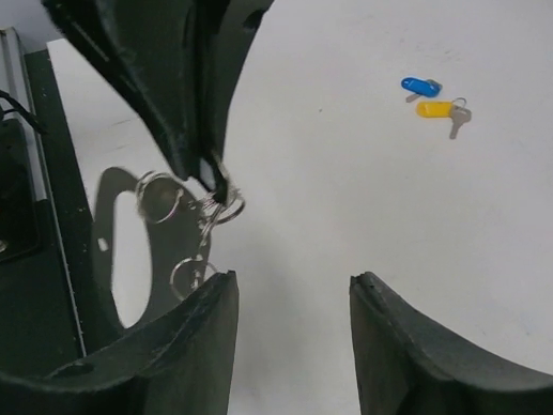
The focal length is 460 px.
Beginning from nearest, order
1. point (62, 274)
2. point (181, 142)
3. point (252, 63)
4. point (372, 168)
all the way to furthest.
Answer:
point (181, 142) → point (62, 274) → point (372, 168) → point (252, 63)

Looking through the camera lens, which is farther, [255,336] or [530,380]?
[255,336]

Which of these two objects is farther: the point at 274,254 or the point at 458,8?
the point at 458,8

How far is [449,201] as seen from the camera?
454mm

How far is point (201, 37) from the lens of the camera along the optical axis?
0.12 m

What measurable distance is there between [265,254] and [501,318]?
212 millimetres

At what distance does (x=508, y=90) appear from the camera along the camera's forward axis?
55.3cm

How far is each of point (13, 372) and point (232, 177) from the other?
0.856 feet

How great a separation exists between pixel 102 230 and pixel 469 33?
1.760 ft

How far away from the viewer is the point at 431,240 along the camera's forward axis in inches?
16.82

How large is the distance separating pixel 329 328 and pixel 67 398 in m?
0.35

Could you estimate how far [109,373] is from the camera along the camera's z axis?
70mm

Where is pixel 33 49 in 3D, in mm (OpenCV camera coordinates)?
(-362, -235, 713)

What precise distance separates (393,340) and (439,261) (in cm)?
35.1

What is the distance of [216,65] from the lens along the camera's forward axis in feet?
0.45

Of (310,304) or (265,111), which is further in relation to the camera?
(265,111)

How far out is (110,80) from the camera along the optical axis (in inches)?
6.92

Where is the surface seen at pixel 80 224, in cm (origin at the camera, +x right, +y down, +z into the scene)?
(-19.2, 1.7, 46.3)

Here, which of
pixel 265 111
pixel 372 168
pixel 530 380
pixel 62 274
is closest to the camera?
pixel 530 380

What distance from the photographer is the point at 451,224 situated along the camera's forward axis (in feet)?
1.43

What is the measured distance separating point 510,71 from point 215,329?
0.60 meters

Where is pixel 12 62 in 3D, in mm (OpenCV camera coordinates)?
(-352, -193, 638)

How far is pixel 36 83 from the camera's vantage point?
23.98 inches
